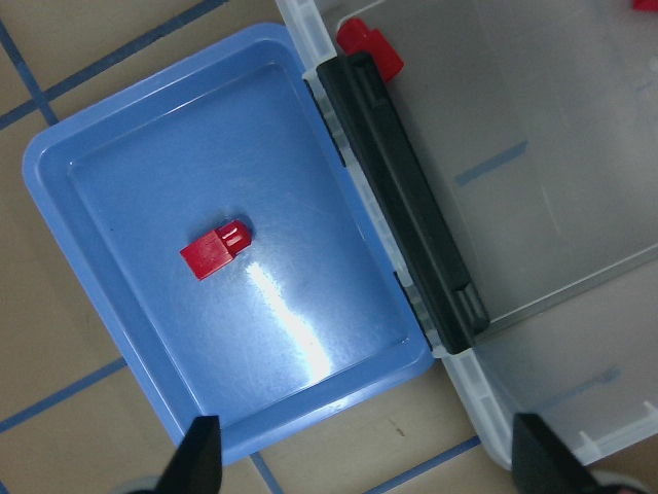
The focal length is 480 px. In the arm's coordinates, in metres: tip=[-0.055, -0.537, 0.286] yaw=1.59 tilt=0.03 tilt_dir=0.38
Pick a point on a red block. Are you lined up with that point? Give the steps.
Red block: pixel (218, 247)
Going straight down, the gripper lands at: (341, 268)
Gap right in the image ≈ -0.107 m
Gap up in the image ≈ 0.025 m
Image right, in the arm's axes = (cos(yaw), sin(yaw)) = (cos(1.59), sin(1.59)) = (-0.019, 1.000)
Image up, in the arm's axes = (-sin(yaw), cos(yaw)) = (-1.000, -0.019)
Move = gap right × image right + gap up × image up = -0.107 × (-0.019, 1.000) + 0.025 × (-1.000, -0.019) = (-0.023, -0.107) m
Goal = tip + move = (-0.055, -0.537) + (-0.023, -0.107) = (-0.078, -0.644) m
Length of the move = √((-0.023)² + (-0.107)²) = 0.109 m
Lined up (within 0.02 m)? 0.109 ≥ 0.02, so no
